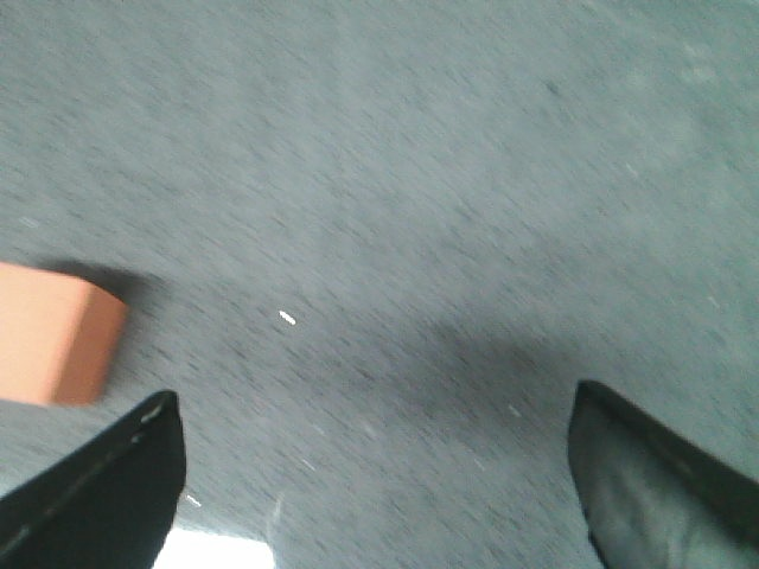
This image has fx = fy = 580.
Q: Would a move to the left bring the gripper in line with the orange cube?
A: Yes.
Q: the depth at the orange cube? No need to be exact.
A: About 11 inches.
